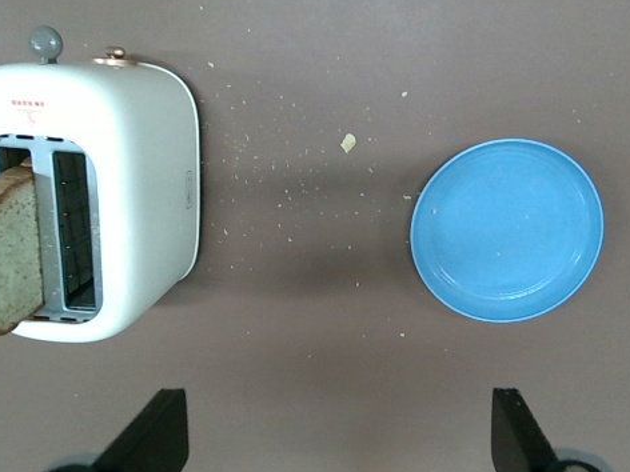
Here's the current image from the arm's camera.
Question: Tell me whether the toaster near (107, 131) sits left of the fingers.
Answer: Yep

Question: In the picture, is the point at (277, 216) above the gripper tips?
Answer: Yep

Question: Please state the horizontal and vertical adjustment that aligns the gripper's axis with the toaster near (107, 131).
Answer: Left: 18.6 cm, up: 9.7 cm

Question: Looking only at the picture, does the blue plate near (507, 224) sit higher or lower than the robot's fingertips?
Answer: Higher

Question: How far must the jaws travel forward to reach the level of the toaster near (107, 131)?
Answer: 22.2 cm

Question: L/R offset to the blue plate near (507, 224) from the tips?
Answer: Right: 15.1 cm

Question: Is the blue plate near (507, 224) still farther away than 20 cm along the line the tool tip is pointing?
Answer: Yep

